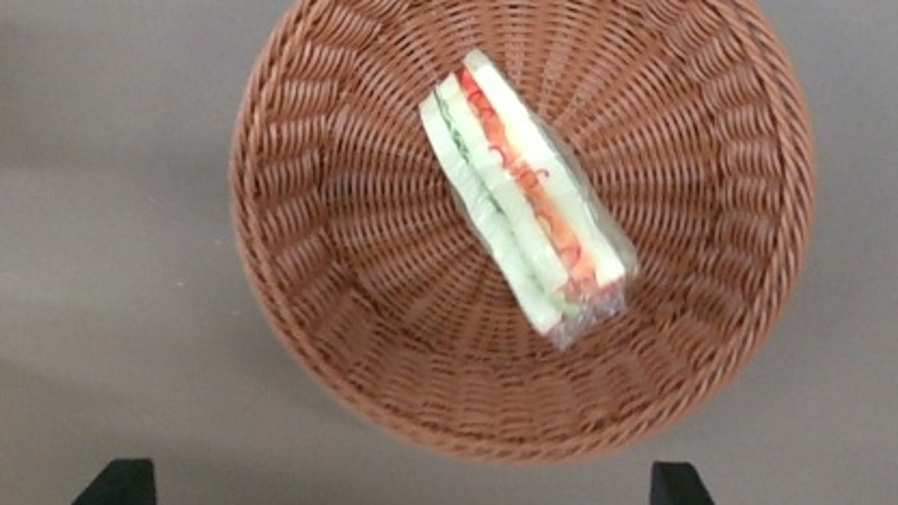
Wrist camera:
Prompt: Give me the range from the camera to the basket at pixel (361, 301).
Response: It's 480 mm away.

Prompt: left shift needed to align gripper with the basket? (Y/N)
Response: Y

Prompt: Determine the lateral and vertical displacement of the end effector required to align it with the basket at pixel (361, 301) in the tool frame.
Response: Shift 49 mm left and 55 mm down.

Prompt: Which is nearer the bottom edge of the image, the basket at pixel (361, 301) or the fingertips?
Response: The fingertips are nearer the bottom of the image than the basket at pixel (361, 301).

